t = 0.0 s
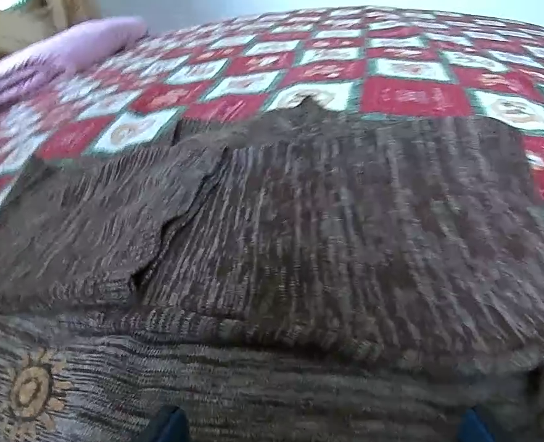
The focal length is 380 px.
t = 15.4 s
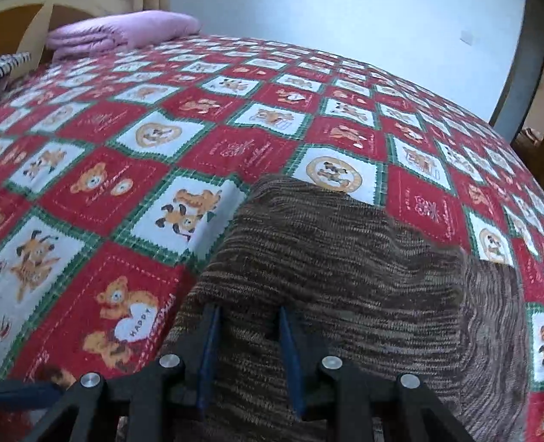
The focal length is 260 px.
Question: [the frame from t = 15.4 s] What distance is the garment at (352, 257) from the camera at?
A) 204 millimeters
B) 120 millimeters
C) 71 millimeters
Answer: B) 120 millimeters

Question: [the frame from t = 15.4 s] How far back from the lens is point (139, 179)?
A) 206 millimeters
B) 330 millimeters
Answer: A) 206 millimeters

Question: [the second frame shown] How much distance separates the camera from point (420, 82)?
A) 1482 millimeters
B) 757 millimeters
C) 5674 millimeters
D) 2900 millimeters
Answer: A) 1482 millimeters

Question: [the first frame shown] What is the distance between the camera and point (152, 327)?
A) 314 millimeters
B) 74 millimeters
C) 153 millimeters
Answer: C) 153 millimeters

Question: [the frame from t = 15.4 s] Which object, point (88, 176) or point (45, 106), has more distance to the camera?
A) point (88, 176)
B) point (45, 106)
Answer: B) point (45, 106)

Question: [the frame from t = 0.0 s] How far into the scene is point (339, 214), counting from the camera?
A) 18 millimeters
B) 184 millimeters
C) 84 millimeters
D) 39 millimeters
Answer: B) 184 millimeters

